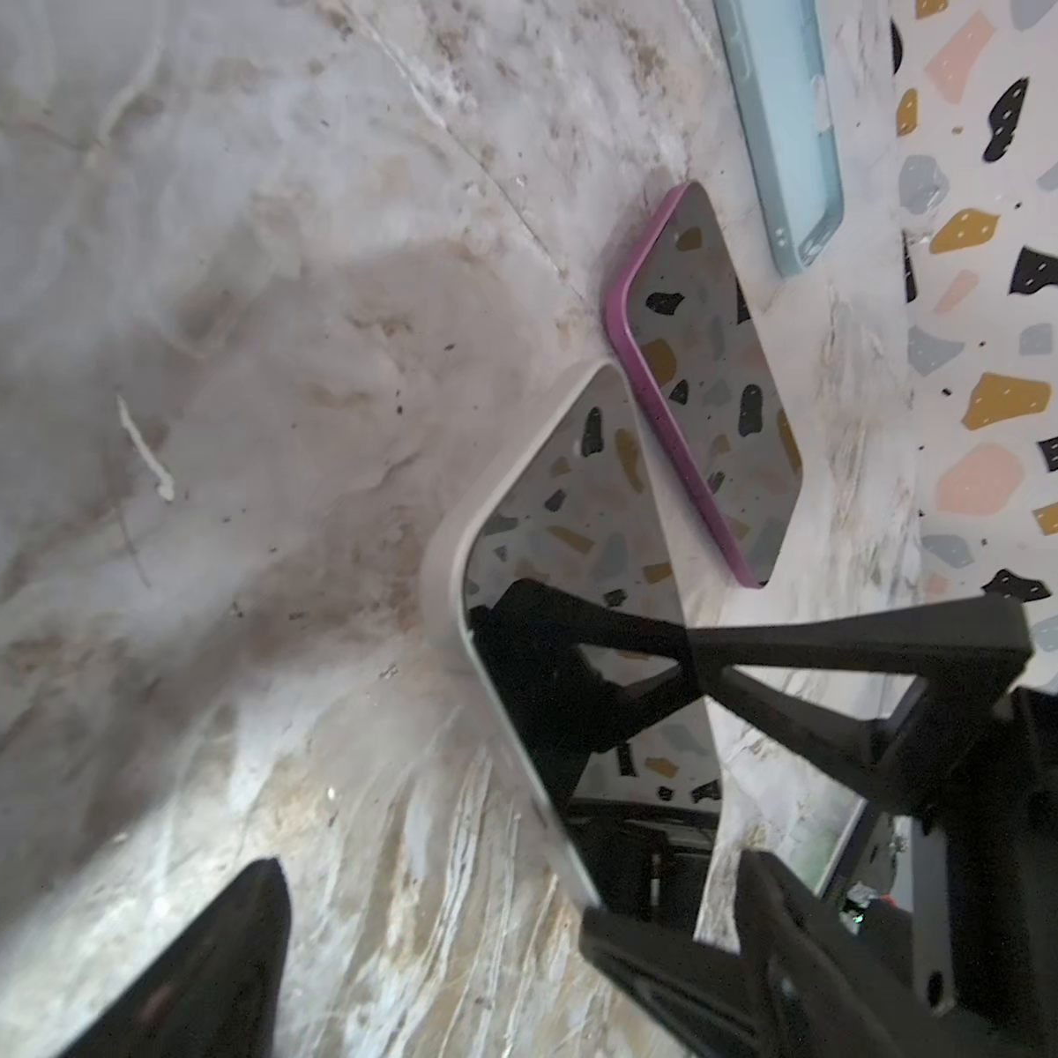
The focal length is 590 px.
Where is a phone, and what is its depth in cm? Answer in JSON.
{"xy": [678, 317], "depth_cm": 20.2}
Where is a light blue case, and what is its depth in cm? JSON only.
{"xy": [771, 34], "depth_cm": 24.3}
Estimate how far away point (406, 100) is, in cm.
13.9
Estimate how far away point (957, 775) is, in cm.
15.5
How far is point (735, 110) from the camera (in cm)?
24.4
